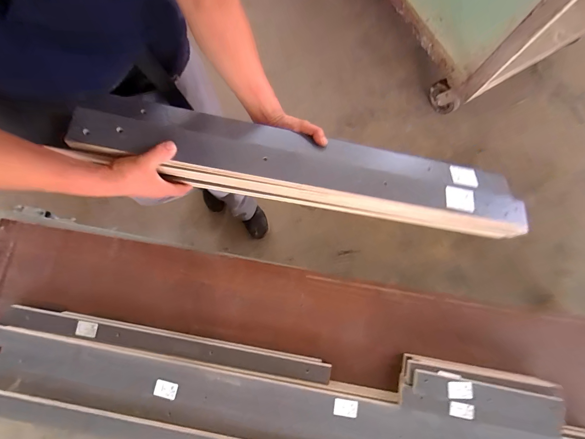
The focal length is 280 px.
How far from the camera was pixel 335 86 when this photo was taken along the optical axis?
1.450m

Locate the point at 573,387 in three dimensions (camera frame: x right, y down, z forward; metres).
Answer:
(0.771, 0.461, 0.779)

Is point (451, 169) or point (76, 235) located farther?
point (76, 235)

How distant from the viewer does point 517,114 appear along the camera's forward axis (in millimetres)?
1456

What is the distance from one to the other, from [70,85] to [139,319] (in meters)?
0.625

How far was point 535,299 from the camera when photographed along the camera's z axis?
3.713 feet

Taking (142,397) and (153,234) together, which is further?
(153,234)

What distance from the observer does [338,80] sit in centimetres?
145.2

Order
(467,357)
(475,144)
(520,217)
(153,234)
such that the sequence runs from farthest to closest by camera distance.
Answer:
(475,144) > (153,234) > (467,357) > (520,217)

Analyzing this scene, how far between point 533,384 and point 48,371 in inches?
52.46

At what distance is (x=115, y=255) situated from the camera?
0.882 m

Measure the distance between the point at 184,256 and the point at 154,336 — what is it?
0.246 m

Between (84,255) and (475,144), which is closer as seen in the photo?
(84,255)

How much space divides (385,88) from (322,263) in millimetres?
935

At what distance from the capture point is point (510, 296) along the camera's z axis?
3.678ft

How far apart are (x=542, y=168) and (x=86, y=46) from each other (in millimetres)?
1627

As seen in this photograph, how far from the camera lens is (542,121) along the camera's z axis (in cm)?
140.2

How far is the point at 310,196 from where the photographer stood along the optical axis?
0.519 meters

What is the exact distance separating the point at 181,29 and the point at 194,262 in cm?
63.6

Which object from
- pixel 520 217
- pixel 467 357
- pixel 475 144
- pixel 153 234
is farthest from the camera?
pixel 475 144

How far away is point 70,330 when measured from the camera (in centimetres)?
81.2

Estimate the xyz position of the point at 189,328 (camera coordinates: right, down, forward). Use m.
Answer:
(-0.302, 0.321, 0.835)

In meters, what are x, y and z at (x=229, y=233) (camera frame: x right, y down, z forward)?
(-0.274, 0.059, 1.230)
